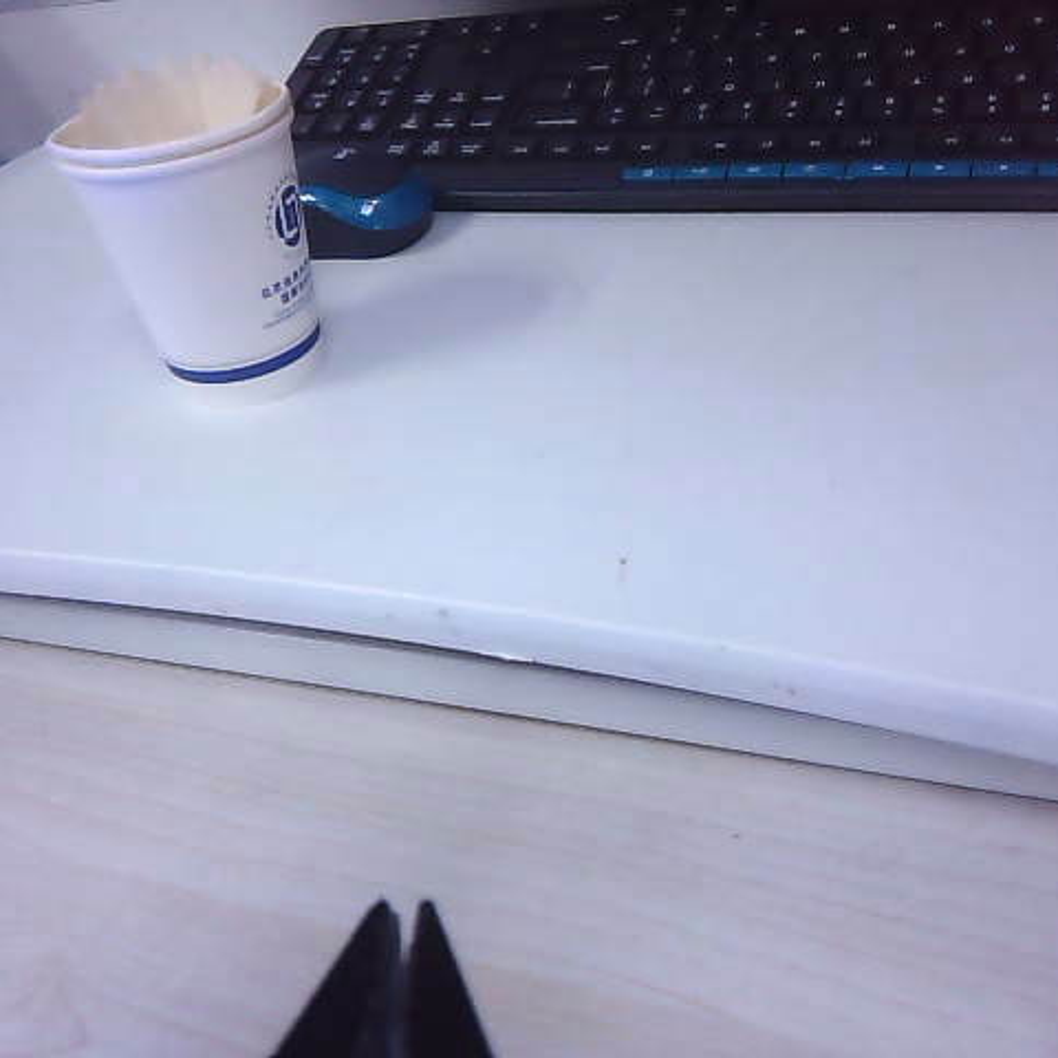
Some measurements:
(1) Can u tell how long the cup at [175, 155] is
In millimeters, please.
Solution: 108 millimeters
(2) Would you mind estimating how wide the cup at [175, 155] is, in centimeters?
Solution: 6.2 centimeters
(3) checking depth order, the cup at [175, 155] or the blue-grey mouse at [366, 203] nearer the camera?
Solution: the cup
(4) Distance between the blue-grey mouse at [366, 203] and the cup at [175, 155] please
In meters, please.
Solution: 0.145 meters
